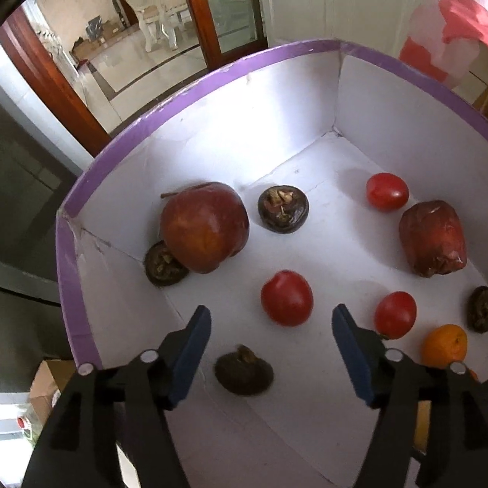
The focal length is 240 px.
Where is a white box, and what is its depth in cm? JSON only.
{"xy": [419, 110], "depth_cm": 12.9}
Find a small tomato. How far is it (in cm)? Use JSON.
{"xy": [387, 191], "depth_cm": 17.3}
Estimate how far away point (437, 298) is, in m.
0.17
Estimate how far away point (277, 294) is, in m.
0.15
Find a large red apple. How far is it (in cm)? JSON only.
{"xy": [205, 227], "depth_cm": 13.9}
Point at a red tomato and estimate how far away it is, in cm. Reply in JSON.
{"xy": [287, 298], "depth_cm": 15.4}
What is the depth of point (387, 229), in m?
0.19
